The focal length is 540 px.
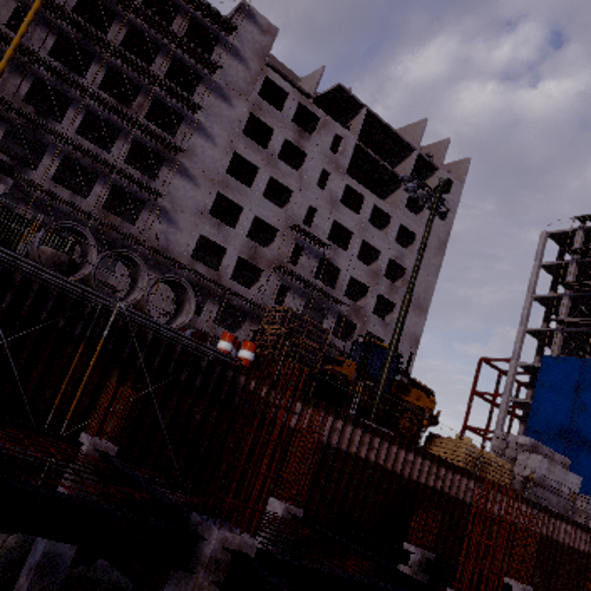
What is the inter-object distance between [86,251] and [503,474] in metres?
22.1

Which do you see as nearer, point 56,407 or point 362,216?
point 56,407

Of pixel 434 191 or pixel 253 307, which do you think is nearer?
pixel 434 191

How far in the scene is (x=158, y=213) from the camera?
39.8 m

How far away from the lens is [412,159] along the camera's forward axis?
58.9 meters

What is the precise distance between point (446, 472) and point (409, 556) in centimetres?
827

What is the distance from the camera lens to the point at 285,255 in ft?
157

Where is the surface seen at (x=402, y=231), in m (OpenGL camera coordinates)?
(11.25, 6.99, -59.93)

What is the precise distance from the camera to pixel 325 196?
51.0m

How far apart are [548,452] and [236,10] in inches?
1609

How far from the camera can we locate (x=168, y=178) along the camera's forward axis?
41211 mm

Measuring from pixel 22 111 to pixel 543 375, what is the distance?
52.1 metres

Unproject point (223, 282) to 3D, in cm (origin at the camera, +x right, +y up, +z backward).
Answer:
(-614, 117, -4403)

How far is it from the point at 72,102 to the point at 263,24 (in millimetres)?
19697

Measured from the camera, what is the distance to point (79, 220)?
120ft

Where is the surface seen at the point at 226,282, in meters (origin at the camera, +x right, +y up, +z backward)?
(-5.88, 1.17, -44.22)

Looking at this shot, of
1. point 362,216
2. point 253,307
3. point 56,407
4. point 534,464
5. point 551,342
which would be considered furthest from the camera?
point 551,342

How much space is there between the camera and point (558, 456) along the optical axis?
30.5m

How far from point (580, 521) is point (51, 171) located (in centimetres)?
3819

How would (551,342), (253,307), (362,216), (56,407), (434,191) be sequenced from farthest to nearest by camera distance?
(551,342) > (362,216) > (253,307) > (434,191) > (56,407)

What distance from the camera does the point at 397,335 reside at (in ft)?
74.1

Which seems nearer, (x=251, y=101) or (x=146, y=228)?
(x=146, y=228)

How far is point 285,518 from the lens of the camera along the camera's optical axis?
1261cm
